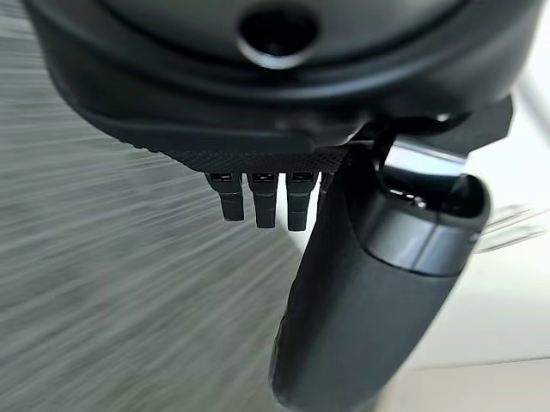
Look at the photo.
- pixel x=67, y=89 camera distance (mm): 49
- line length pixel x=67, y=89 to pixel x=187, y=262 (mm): 644
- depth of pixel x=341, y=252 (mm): 61
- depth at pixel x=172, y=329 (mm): 569
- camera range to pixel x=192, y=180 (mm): 744
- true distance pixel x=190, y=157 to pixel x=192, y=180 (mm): 705
